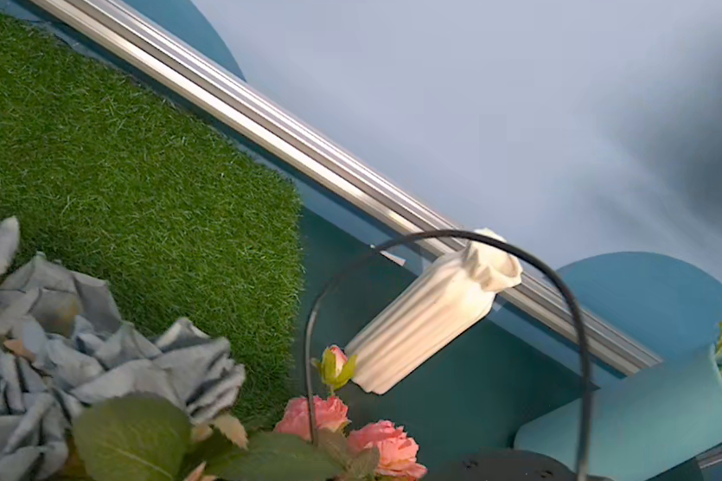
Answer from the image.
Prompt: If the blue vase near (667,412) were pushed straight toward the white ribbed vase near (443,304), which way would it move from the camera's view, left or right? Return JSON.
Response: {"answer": "left"}

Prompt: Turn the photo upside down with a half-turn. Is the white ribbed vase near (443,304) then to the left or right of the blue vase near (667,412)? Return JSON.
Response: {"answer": "right"}

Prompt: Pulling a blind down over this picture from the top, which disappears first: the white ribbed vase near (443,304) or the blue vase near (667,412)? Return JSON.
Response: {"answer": "the white ribbed vase"}

